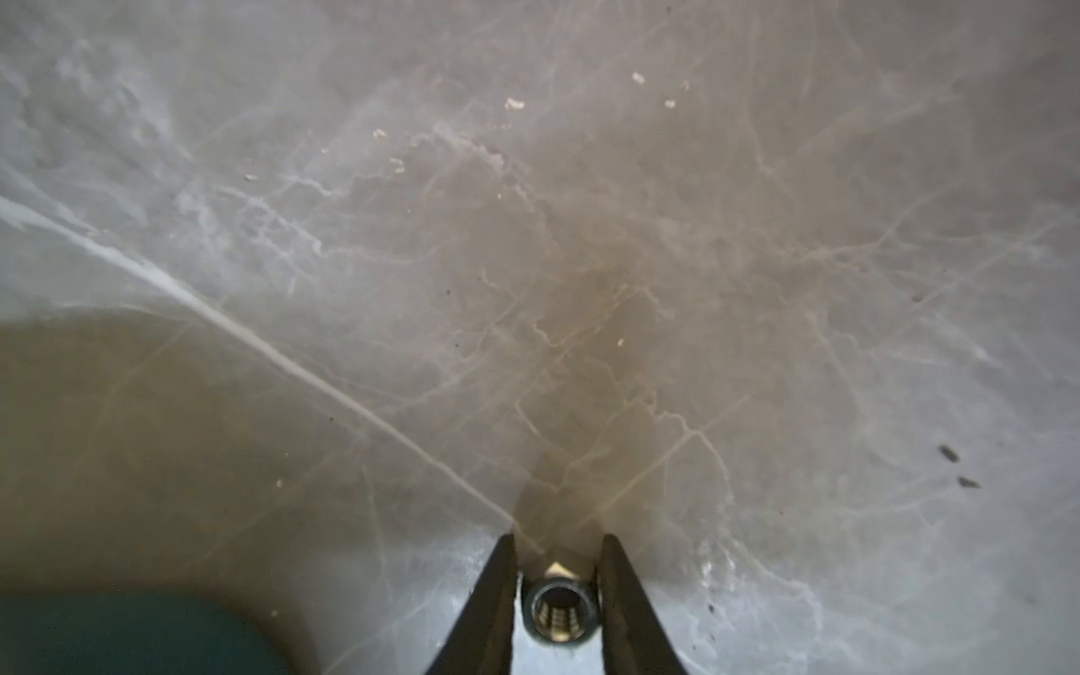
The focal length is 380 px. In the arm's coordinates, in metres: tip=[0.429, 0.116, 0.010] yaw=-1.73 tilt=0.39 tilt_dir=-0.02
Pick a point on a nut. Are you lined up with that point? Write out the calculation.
Nut: at (558, 608)
Going straight down, the gripper lands at: (550, 542)
Error right in the picture ≈ 0.002 m
Error up in the picture ≈ -0.014 m
Picture right, in the arm's axes = (cos(yaw), sin(yaw)) = (cos(-1.73), sin(-1.73)) = (-0.159, -0.987)
Picture up, in the arm's axes = (-sin(yaw), cos(yaw)) = (0.987, -0.159)
Move = error right × picture right + error up × picture up = 0.002 × (-0.159, -0.987) + (-0.014) × (0.987, -0.159) = (-0.014, 0.000) m
Target = tip + move = (0.429, 0.116) + (-0.014, 0.000) = (0.415, 0.116) m
Distance to move = √((-0.014)² + 0.000²) = 0.014 m
Lined up (within 0.02 m)? 0.014 < 0.02, so yes
